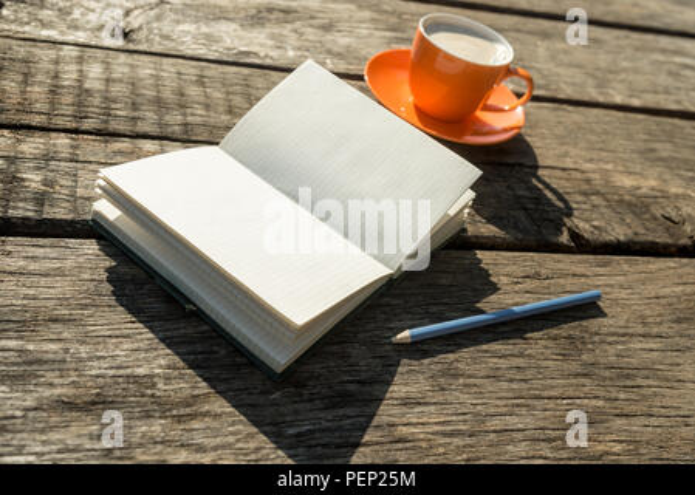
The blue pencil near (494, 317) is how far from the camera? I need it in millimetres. about 730 millimetres
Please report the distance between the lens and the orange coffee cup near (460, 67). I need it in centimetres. about 85.8 centimetres
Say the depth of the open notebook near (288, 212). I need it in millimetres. about 722 millimetres
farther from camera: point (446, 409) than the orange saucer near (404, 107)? no
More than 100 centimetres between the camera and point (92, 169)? no
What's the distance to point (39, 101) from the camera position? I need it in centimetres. about 82.0 centimetres
